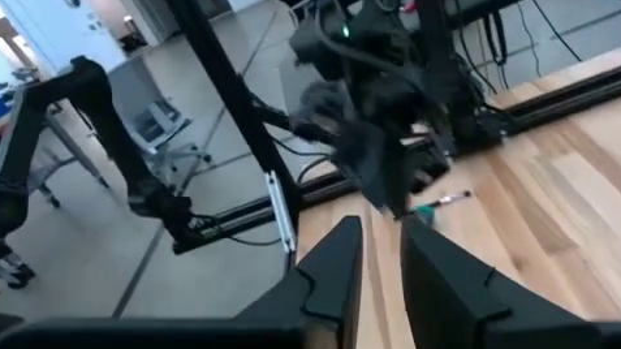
The depth of the spot at pixel (x=0, y=59) exceeds that of the spot at pixel (x=486, y=214) by 4.13 m.
As the crow flies, the spot at pixel (x=0, y=59) to the spot at pixel (x=238, y=141) is 3.08 m.
As for the spot at pixel (x=238, y=141) and the spot at pixel (x=160, y=215), the farther away is the spot at pixel (x=238, y=141).
The spot at pixel (x=113, y=288) lies at roughly 2.59 m from the camera.
The distance from the spot at pixel (x=578, y=0) to the spot at pixel (x=138, y=108) is 3.57 m.
Looking through the camera, the spot at pixel (x=138, y=108) is about 3.34 m away.
